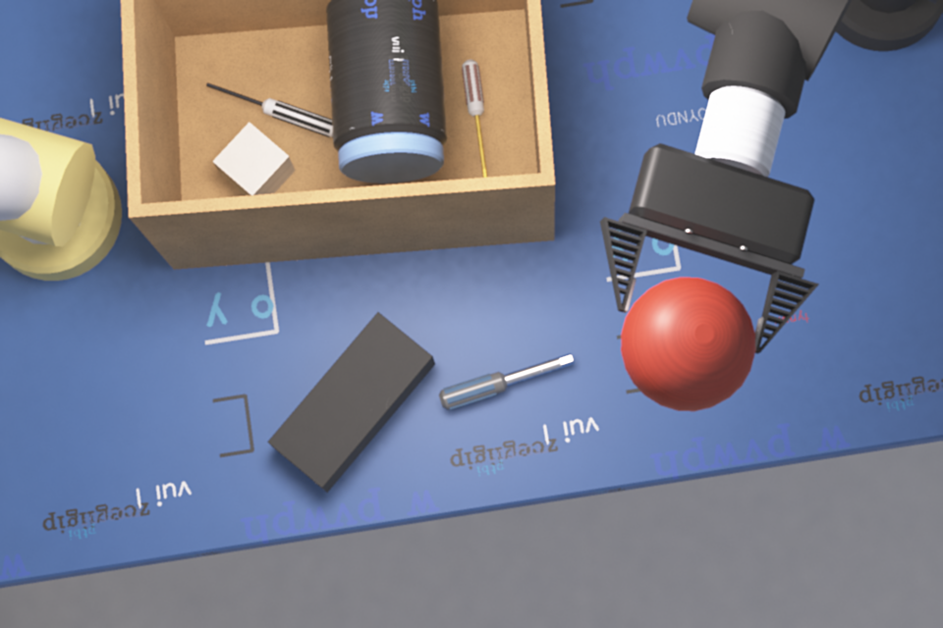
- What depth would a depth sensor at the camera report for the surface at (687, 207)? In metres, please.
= 1.15
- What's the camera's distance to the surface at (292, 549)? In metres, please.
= 2.39
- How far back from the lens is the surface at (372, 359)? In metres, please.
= 1.49
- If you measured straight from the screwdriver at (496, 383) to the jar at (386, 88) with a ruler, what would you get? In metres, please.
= 0.25
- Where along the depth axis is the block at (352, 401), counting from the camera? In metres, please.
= 1.49
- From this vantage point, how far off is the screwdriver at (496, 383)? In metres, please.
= 1.51
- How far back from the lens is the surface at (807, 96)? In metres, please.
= 1.56
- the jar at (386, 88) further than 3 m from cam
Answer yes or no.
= no
